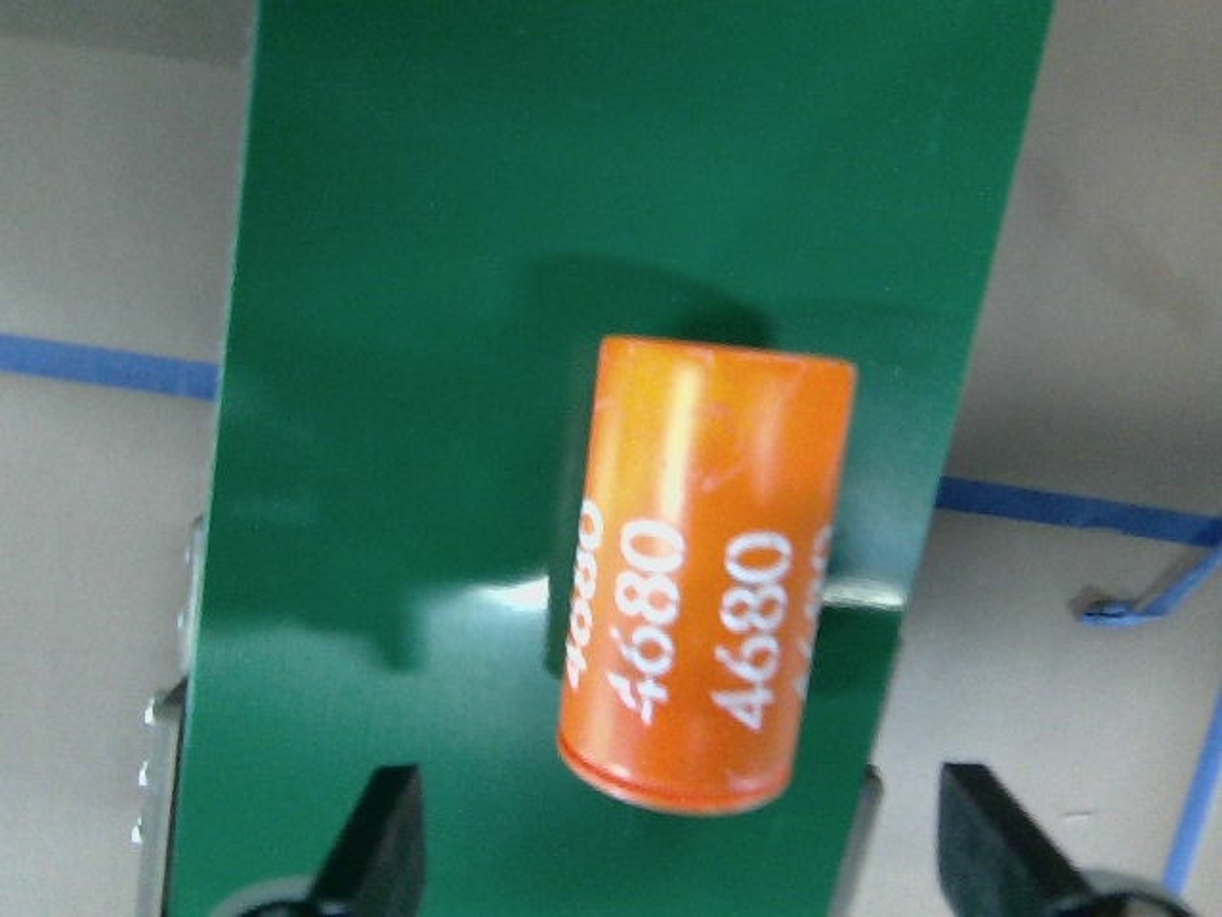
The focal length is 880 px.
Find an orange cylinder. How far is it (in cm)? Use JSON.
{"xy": [715, 463], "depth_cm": 14.3}
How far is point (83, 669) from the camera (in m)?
0.25
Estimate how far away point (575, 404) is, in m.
0.18
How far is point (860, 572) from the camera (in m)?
0.19
